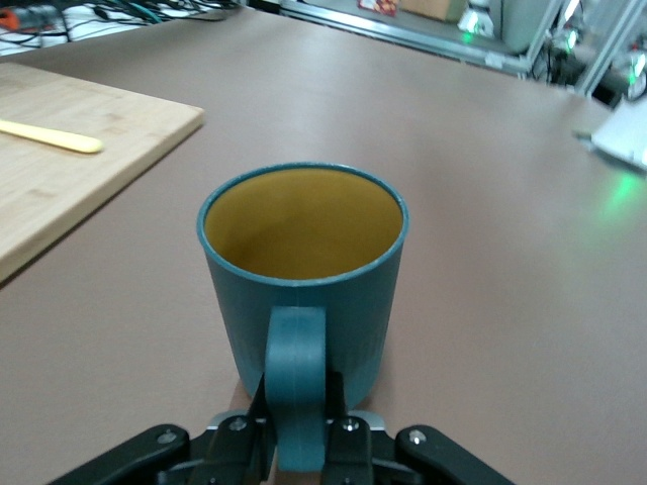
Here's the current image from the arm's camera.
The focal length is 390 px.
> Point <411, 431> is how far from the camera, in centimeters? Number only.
11.1
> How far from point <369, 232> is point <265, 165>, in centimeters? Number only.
26.1
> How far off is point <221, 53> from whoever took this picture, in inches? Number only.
30.1
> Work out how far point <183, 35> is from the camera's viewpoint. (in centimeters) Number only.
81.4
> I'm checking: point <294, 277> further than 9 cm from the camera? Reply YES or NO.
YES
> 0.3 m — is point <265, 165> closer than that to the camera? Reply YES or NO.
NO
